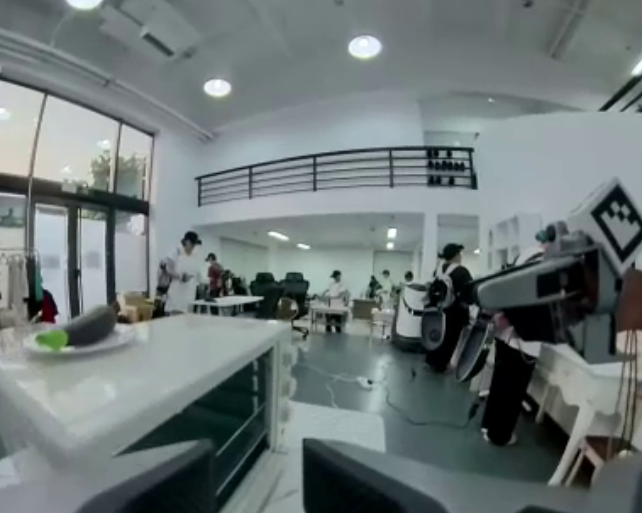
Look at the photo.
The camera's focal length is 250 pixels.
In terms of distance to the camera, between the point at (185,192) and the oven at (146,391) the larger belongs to the point at (185,192).
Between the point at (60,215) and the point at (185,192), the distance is 9.8 ft.
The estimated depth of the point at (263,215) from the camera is 17.9 ft.
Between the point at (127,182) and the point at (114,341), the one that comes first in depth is the point at (114,341).
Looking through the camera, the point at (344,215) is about 17.1 ft away.
